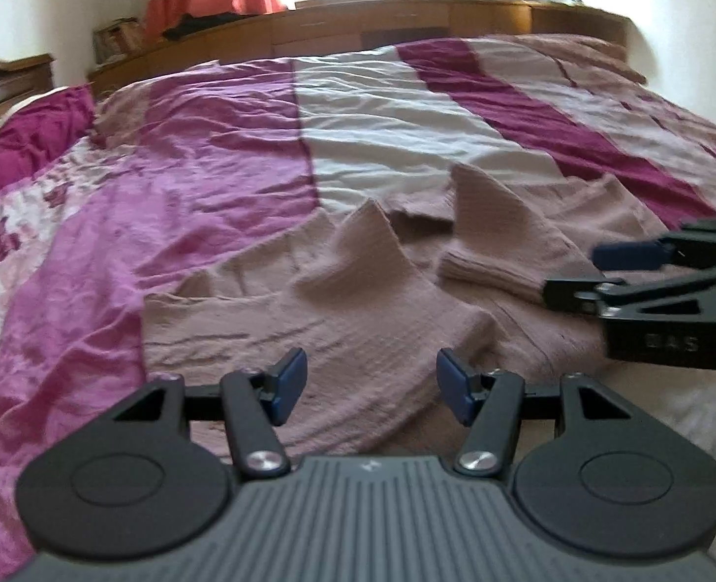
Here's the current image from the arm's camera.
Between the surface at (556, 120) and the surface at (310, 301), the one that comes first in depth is the surface at (310, 301).
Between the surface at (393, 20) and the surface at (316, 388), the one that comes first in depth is the surface at (316, 388).
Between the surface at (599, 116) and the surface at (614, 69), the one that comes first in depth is the surface at (599, 116).
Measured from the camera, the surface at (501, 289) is 221 mm away.
